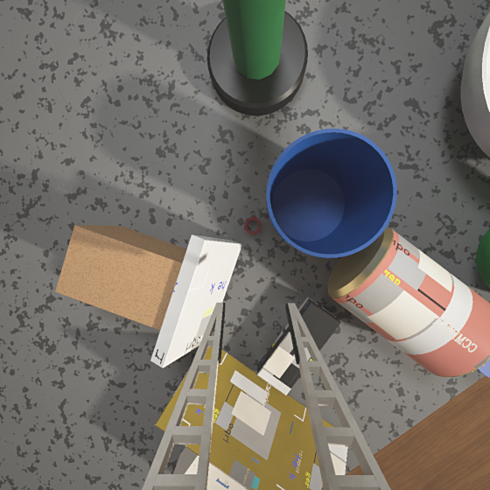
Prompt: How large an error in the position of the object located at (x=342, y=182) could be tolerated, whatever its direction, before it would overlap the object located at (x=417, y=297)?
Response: About 15 millimetres.

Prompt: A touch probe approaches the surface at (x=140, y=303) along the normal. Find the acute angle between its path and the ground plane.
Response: About 90°.

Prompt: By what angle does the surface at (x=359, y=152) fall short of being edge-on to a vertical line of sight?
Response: About 1°.

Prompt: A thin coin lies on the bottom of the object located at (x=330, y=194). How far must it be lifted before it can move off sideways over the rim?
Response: About 91 millimetres.

